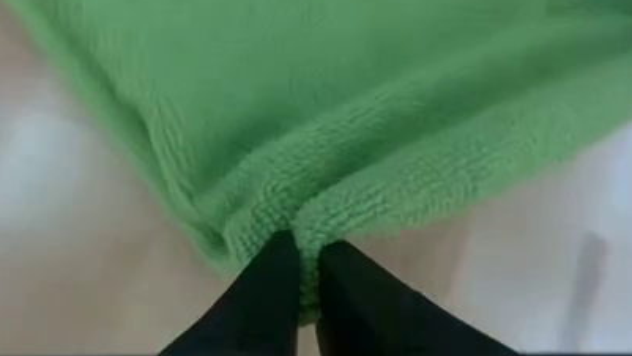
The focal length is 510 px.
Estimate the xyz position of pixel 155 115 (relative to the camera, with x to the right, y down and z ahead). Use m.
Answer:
(-0.044, -0.017, 0.133)

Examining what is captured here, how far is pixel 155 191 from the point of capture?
0.136 metres

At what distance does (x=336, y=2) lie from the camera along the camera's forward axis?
0.510ft

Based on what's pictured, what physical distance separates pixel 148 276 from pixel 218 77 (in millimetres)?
58

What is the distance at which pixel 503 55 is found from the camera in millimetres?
162

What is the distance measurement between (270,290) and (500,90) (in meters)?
0.112

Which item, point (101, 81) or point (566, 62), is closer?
point (101, 81)

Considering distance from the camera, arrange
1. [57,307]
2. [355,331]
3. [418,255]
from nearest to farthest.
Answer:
[355,331] → [57,307] → [418,255]

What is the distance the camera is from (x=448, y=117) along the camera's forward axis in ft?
0.496

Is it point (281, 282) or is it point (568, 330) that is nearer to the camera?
point (281, 282)

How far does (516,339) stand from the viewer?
169 mm

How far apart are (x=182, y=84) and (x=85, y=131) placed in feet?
0.096

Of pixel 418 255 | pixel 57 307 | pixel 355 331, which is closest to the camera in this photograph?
pixel 355 331

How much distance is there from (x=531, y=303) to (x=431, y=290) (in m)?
0.035

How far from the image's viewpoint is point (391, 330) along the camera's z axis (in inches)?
2.60

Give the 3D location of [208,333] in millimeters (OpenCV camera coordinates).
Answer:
(-13, 19, 63)

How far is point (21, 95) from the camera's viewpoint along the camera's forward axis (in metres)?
0.127

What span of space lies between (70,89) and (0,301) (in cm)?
5.8

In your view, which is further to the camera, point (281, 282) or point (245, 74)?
point (245, 74)

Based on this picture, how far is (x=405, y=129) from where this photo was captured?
14.6cm

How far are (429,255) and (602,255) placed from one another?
0.062 meters

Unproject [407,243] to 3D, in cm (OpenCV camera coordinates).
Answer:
(2.7, 2.0, 16.2)

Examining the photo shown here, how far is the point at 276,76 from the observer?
0.480 ft
